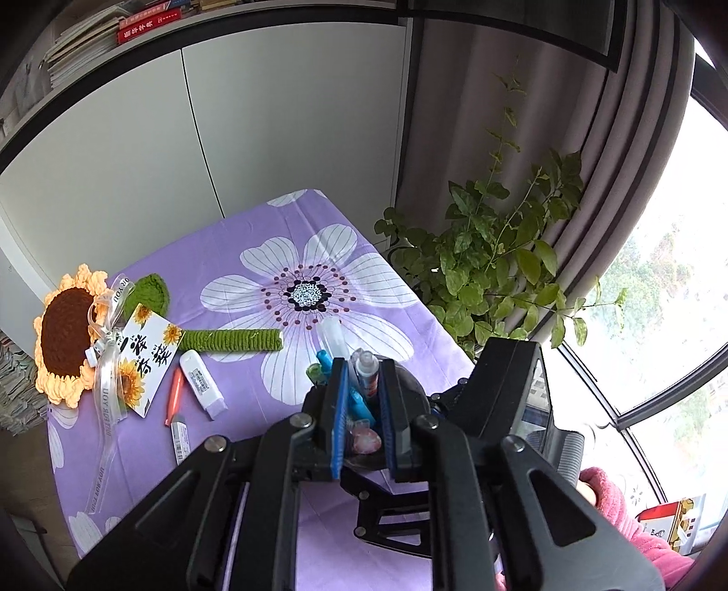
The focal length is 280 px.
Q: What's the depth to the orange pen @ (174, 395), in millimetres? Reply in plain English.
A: The orange pen @ (174, 395) appears at a camera distance of 222 millimetres.
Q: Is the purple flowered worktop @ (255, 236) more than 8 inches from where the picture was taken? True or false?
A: True
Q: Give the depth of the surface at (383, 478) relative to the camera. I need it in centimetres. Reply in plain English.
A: The z-distance from the camera to the surface at (383, 478) is 20.2 centimetres.
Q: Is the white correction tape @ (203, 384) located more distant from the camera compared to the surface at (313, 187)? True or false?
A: False
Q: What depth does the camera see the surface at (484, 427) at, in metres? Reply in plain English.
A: Along the camera's viewing axis, the surface at (484, 427) is 0.089 metres out.
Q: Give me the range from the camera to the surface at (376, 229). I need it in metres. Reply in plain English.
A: The surface at (376, 229) sits 0.635 metres from the camera.
